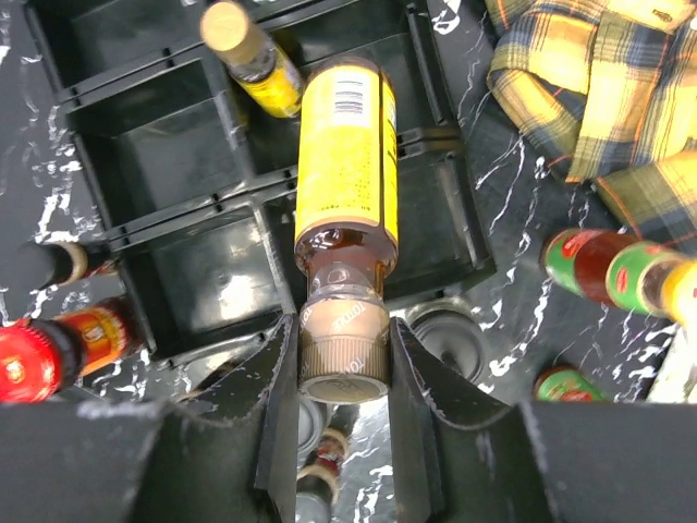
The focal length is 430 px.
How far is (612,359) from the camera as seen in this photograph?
0.396 metres

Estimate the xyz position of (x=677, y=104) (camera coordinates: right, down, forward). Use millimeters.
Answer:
(240, -120, 312)

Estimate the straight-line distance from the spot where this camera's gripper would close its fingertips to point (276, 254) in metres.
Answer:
0.203

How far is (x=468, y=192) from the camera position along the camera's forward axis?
0.356m

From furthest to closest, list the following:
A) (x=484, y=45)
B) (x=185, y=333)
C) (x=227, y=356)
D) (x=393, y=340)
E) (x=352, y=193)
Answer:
(x=185, y=333), (x=484, y=45), (x=352, y=193), (x=393, y=340), (x=227, y=356)

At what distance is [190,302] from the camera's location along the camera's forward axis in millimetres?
444

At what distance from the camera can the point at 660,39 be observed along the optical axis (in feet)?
1.049

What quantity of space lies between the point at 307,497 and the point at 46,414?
34.2 centimetres

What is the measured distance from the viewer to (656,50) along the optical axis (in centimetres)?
32.2

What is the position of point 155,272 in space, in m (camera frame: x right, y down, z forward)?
(-0.204, 0.007, 0.439)

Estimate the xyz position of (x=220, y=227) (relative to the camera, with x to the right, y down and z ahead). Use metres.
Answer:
(-0.133, -0.039, 0.428)

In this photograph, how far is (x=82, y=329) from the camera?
36.7cm

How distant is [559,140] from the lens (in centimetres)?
35.8

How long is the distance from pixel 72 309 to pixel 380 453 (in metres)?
0.370

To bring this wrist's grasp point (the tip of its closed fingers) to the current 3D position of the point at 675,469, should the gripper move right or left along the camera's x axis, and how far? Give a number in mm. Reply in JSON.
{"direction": "right", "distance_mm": 29}

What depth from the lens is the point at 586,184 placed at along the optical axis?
38.0 centimetres

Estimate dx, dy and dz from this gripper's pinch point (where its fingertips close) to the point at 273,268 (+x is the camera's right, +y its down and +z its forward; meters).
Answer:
(-0.062, -0.017, 0.194)

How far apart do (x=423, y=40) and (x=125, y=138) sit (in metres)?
0.306

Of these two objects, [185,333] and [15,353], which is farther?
[185,333]

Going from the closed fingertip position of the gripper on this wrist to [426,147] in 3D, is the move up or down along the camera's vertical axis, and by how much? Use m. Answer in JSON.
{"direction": "up", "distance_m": 0.109}

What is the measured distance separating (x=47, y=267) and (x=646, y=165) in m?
0.495

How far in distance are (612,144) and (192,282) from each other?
0.405 m

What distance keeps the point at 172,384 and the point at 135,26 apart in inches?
18.06

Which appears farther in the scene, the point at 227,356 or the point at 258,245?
the point at 258,245

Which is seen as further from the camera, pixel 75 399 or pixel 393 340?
pixel 75 399

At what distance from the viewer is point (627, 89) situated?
1.078ft

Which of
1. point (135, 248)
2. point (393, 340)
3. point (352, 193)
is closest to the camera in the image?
point (393, 340)
